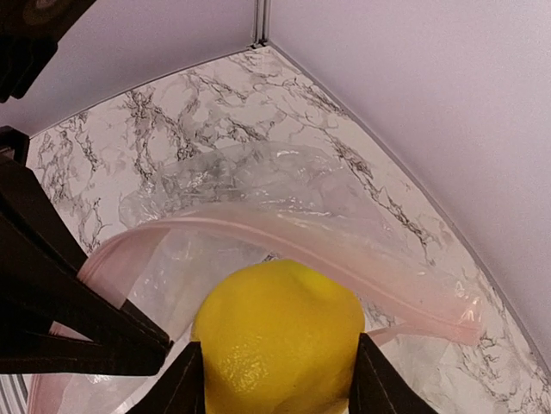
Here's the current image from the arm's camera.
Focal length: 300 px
Say whether the zip-top bag at (x=250, y=181) is less than 6 in from the pincer tips.
No

Please tell me how far I should go up or down in the gripper frame to center on the yellow round fruit at (x=275, y=336). Answer in inches.
up 0.8

Guess how far the yellow round fruit at (x=275, y=336) is from the lens. Answer in inches. Number only.
3.1

